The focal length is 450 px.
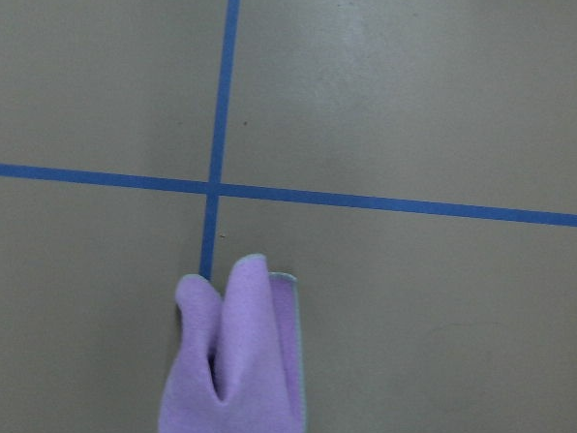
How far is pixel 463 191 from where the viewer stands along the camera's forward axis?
1.206ft

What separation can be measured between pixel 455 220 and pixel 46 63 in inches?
14.25

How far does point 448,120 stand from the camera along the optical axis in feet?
1.221

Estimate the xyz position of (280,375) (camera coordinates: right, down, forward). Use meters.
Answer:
(-0.006, 0.109, 0.305)

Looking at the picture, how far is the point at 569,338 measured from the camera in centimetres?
35.8

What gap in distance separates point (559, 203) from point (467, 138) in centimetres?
9.3

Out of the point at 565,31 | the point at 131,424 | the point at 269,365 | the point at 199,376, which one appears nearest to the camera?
the point at 199,376

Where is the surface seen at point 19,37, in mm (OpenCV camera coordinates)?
(-225, -150, 376)

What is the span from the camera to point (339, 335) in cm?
35.7

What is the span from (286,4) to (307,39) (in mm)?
35

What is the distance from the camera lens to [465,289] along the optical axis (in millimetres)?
361

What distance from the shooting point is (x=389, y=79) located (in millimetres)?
375

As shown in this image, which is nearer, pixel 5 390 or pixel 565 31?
pixel 5 390

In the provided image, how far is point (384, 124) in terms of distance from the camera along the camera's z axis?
0.372 m

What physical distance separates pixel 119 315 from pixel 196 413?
0.401 ft

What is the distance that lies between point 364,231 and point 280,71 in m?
0.151

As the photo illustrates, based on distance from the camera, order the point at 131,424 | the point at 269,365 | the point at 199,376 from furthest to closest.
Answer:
1. the point at 131,424
2. the point at 269,365
3. the point at 199,376

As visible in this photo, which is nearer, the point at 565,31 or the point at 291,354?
the point at 291,354

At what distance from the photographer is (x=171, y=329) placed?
357 millimetres

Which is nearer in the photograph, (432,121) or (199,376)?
(199,376)

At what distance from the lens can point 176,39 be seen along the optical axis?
0.376 m

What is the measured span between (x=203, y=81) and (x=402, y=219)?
20.0 cm

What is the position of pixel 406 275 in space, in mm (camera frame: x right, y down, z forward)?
(95, 48, 361)
